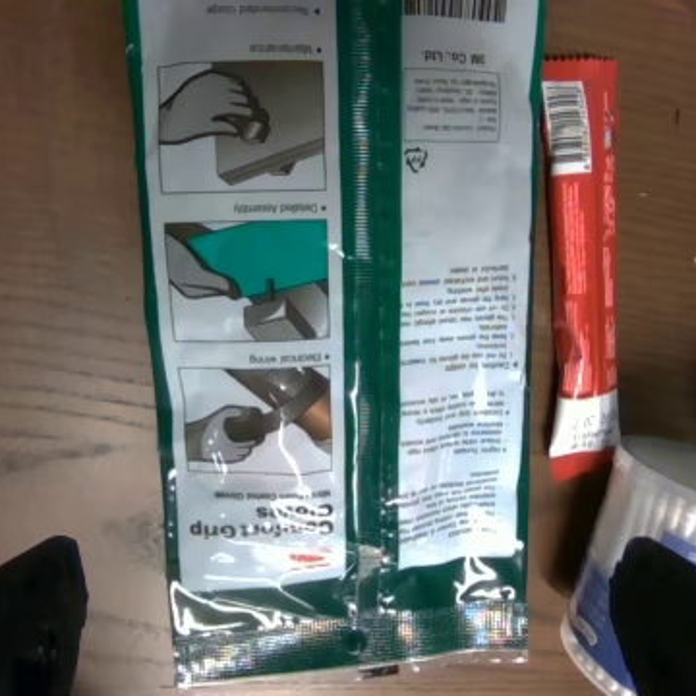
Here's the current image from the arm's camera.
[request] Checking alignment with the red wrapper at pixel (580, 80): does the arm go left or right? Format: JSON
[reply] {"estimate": "right"}
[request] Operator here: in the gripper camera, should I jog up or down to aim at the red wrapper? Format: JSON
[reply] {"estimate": "up"}
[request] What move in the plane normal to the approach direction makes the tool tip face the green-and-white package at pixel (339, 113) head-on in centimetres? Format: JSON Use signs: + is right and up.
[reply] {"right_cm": -0.2, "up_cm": 5.2}
